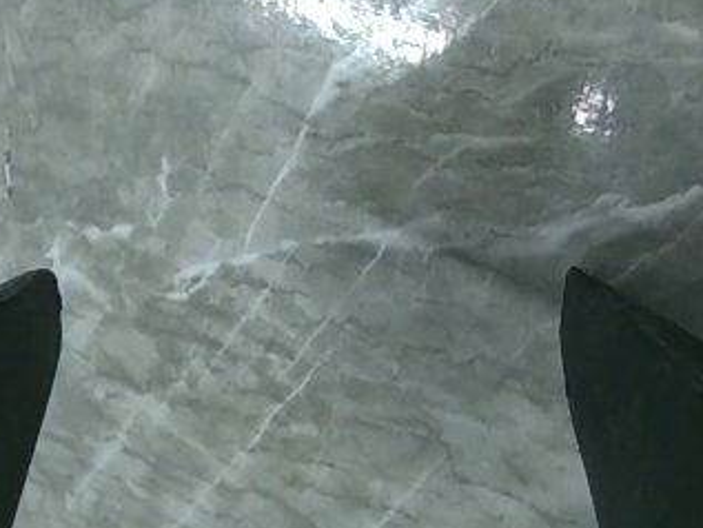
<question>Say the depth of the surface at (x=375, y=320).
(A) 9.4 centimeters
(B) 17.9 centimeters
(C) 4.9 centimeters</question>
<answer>(B)</answer>
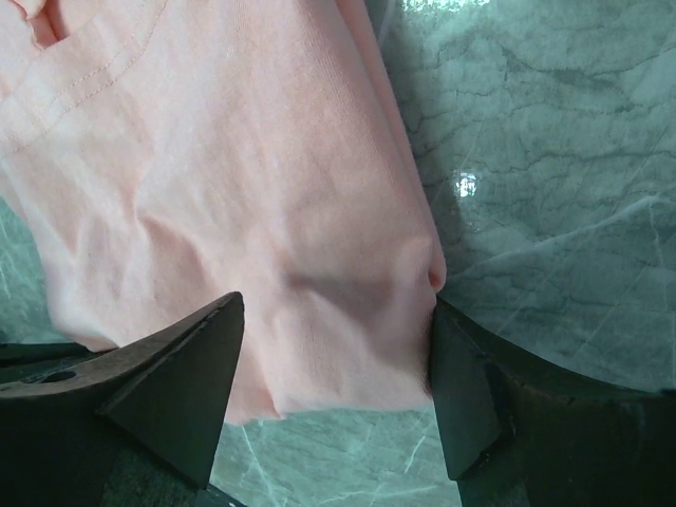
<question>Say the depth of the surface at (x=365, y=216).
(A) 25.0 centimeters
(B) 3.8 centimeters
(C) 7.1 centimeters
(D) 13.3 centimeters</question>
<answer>(D)</answer>
